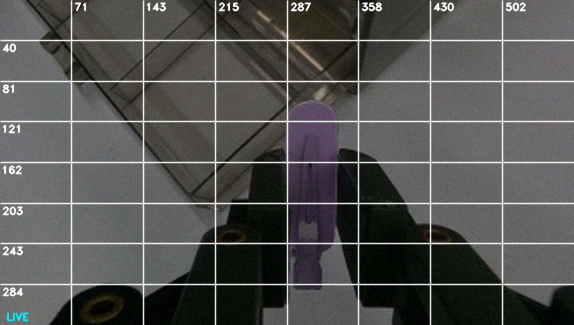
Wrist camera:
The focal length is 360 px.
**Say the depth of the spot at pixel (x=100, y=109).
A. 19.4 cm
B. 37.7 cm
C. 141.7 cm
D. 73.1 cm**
A

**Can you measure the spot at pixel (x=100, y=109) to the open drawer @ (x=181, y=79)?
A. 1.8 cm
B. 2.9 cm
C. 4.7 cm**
C

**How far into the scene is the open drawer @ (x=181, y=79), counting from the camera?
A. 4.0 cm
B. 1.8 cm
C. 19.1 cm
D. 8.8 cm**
C

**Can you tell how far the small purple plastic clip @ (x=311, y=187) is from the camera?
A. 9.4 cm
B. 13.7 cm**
A

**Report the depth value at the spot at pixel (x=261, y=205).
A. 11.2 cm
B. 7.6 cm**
B

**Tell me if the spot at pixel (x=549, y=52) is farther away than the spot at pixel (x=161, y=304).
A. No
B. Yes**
B

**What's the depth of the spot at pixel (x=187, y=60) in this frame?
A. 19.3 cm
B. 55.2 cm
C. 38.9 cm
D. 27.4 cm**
A

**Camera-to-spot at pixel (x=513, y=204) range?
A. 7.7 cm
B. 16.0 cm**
B

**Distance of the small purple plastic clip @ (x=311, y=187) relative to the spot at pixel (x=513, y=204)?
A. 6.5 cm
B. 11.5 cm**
B

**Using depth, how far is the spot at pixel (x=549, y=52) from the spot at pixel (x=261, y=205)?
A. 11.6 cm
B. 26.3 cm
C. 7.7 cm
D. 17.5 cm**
D

